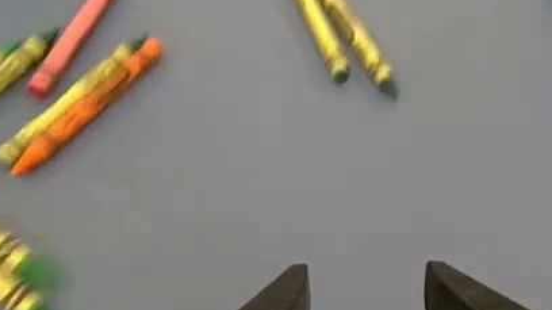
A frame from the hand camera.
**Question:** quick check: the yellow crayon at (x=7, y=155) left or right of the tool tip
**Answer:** left

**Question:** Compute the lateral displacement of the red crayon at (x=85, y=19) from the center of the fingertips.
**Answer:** 13.3 centimetres to the left

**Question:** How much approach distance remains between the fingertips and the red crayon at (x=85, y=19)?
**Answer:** 15.0 centimetres

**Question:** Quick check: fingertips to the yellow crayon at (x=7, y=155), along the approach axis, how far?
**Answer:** 9.0 centimetres

